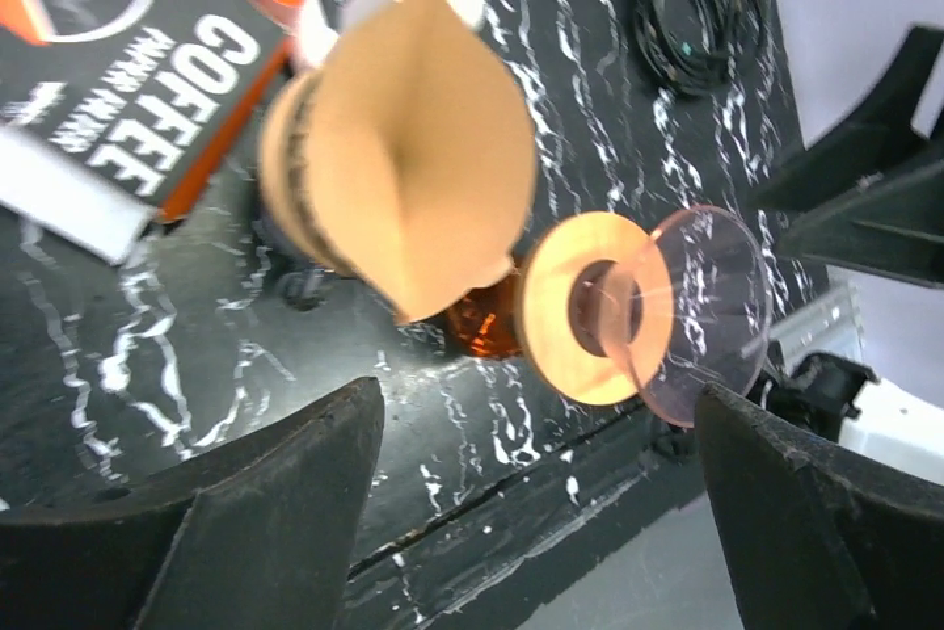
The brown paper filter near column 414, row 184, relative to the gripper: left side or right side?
left
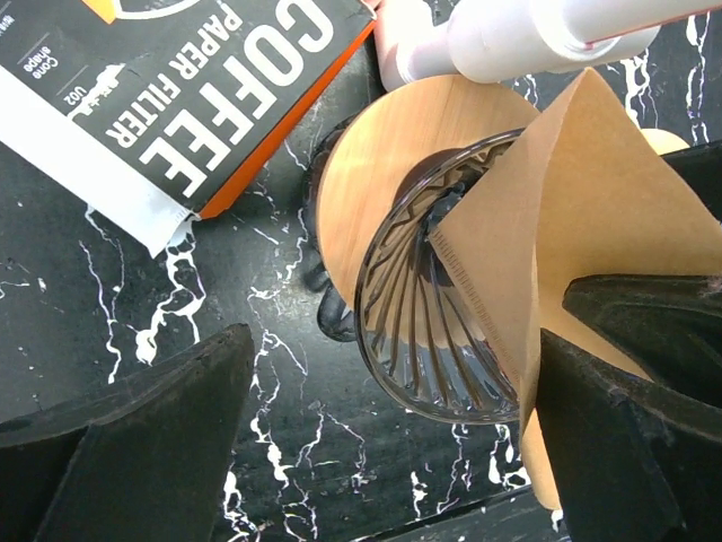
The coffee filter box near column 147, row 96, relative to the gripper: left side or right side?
left
